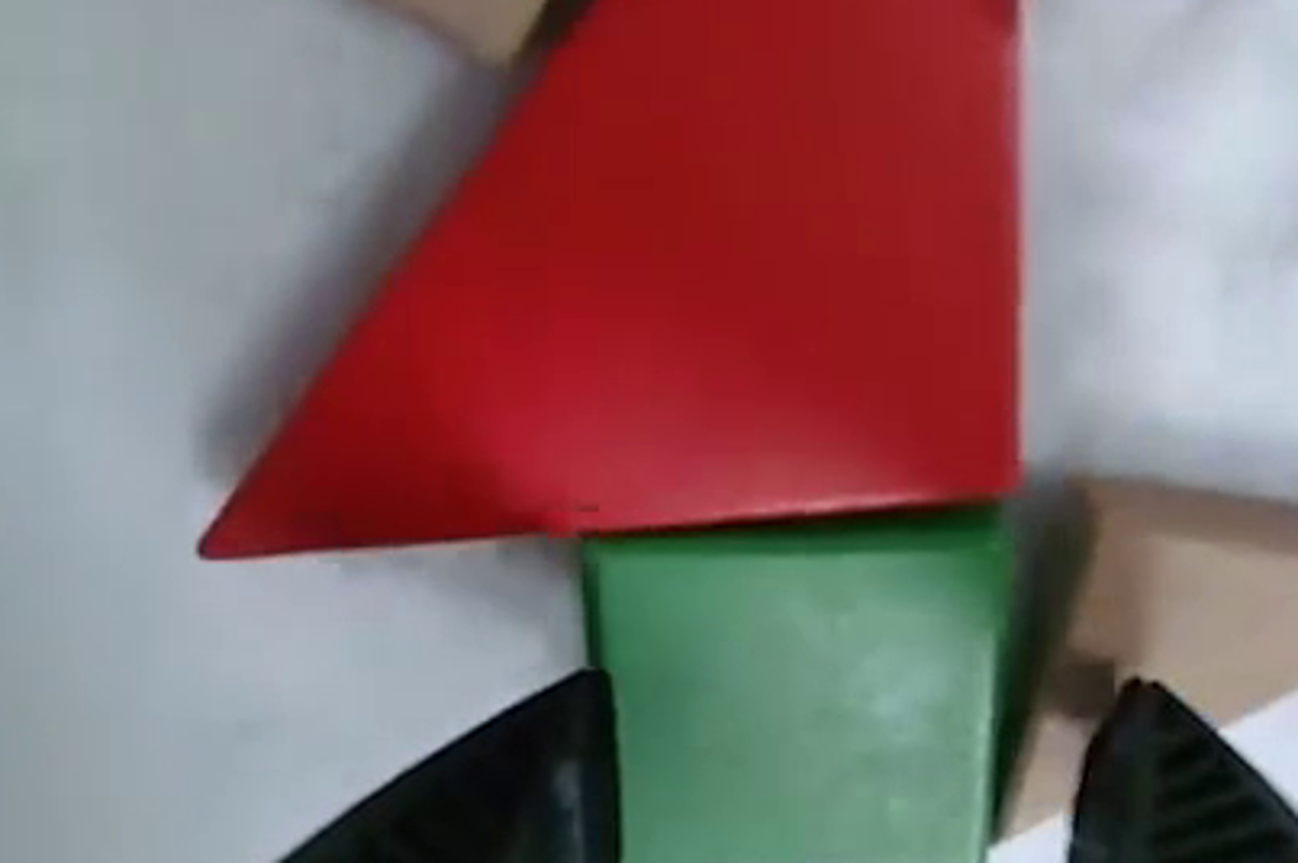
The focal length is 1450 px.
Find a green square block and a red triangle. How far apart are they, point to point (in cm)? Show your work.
Green square block: at (803, 671), depth ≈ 12.5 cm
Red triangle: at (710, 294), depth ≈ 11.1 cm
Gap across the image ≈ 3.1 cm
Depth gap = 12.5 − 11.1 = 1.4 cm
Total distance = √(gap across the image² + depth gap²) = √(3.1² + 1.4²) = 3.4 cm
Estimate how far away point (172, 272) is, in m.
0.119
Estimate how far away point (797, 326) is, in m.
0.112
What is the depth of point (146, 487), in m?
0.128
